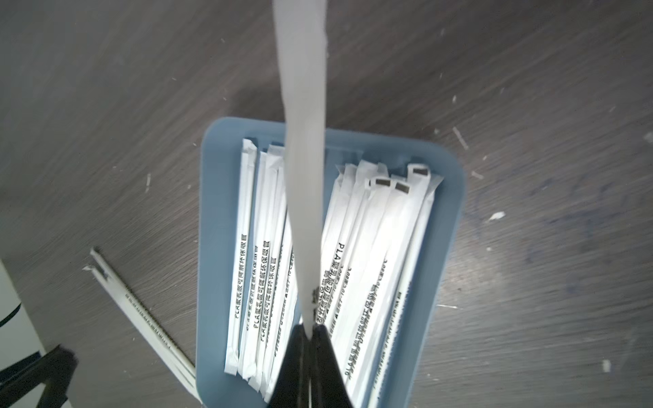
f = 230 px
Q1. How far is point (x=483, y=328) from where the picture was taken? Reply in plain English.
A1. Maybe 17.3 centimetres.

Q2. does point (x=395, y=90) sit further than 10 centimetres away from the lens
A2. yep

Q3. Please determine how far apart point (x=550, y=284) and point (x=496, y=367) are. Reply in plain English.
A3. My estimate is 7.2 centimetres.

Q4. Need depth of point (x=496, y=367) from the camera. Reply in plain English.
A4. Close to 17.4 centimetres.

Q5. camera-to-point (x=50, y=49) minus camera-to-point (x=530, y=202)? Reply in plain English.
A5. About 13.4 centimetres.

